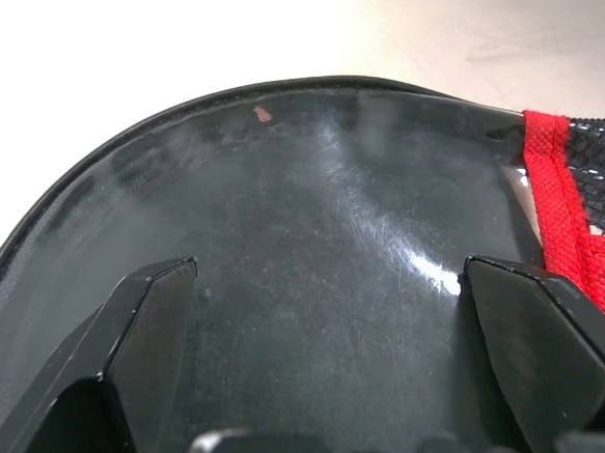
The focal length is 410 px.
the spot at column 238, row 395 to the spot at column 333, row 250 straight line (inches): 2
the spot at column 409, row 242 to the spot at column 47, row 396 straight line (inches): 4
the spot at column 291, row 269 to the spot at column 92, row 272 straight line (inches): 2
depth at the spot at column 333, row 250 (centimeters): 11
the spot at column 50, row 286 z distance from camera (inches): 4
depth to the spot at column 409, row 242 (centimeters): 11
